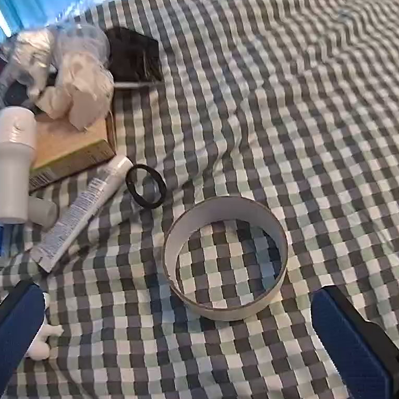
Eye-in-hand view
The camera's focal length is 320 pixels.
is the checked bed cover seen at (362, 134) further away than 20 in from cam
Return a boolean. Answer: false
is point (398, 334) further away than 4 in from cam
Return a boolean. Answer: true
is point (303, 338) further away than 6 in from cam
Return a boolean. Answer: true
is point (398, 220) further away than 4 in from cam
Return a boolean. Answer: true
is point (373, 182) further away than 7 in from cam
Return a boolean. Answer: true
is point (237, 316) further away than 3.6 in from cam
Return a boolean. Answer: true
